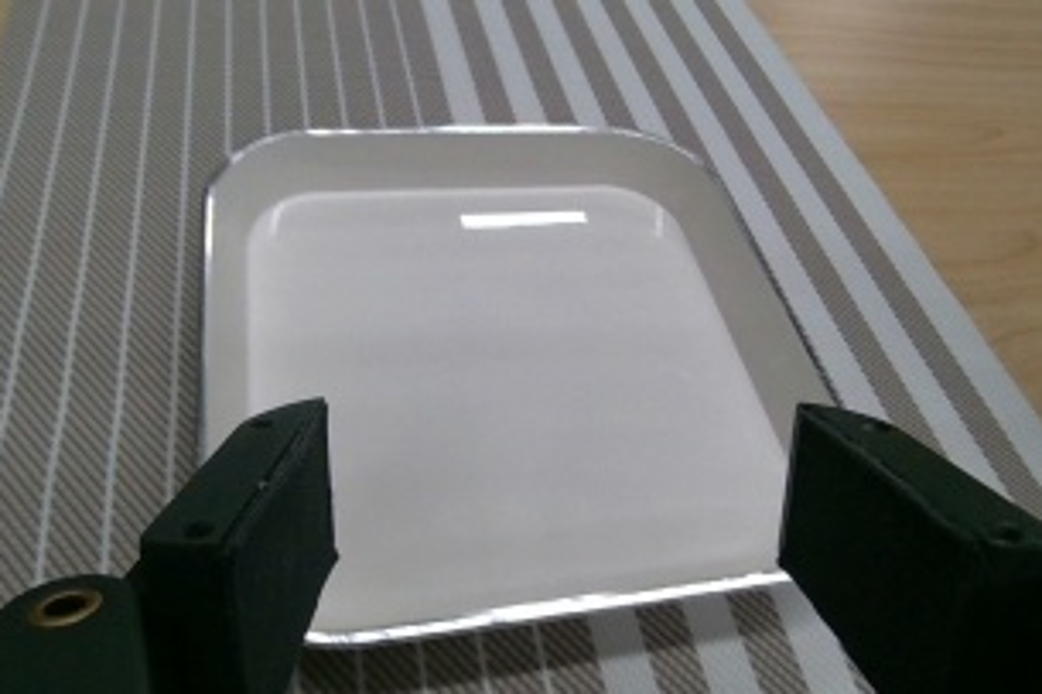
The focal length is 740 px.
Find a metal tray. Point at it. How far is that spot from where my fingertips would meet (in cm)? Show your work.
Where the fingertips would meet: at (558, 459), depth ≈ 11.4 cm
Metal tray: at (493, 282), depth ≈ 21.6 cm
Ahead = object depth − fingertip depth = 21.6 − 11.4 = 10.2 cm
Right of the fingertips ≈ -1.0 cm
Down from the fingertips ≈ -4.5 cm
Total distance = √(ahead² + right² + down²) = √(10.2² + (-1.0)² + (-4.5)²) = 11.2 cm
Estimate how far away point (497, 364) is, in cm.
19.9
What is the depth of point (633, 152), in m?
0.24
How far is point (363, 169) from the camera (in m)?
0.23
